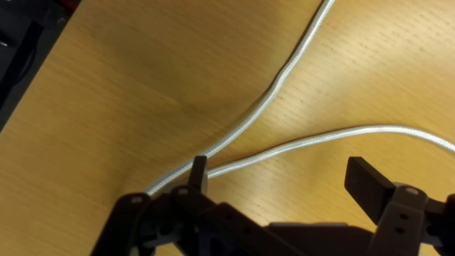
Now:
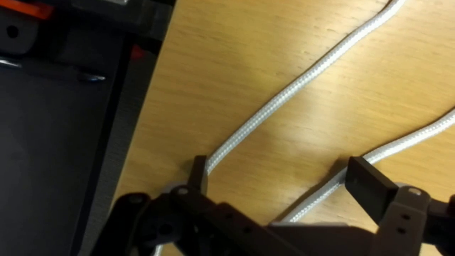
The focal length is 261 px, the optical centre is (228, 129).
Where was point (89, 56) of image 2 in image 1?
out of view
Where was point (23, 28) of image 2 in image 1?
out of view
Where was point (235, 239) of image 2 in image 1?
on the gripper
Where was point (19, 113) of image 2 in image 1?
out of view
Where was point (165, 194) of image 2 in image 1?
on the gripper
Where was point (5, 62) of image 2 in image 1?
out of view
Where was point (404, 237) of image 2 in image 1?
on the gripper
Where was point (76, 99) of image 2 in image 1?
out of view
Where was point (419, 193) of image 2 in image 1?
on the gripper
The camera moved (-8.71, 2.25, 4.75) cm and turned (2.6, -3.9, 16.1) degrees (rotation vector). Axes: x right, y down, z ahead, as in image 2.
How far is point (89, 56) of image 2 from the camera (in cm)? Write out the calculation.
Same point in image 1: out of view, so can't triangulate
Depth: about 15.3 cm
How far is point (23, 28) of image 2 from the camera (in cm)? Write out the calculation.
Same point in image 1: out of view, so can't triangulate
Depth: about 13.6 cm
